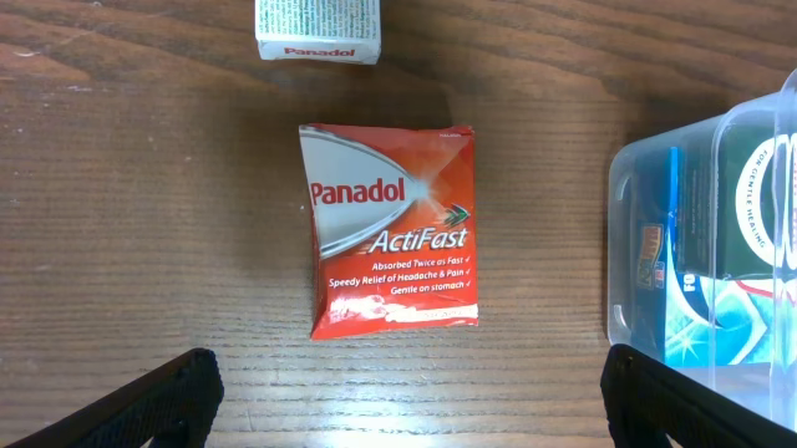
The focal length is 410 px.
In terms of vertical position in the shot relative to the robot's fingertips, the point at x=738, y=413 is further down.
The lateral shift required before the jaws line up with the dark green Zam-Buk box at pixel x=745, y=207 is 13 cm to the right.
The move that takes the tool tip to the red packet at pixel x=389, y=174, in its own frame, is 0 cm to the left, 2 cm up and 8 cm forward.
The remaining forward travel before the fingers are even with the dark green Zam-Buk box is 7 cm.
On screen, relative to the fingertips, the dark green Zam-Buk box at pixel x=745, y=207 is higher.
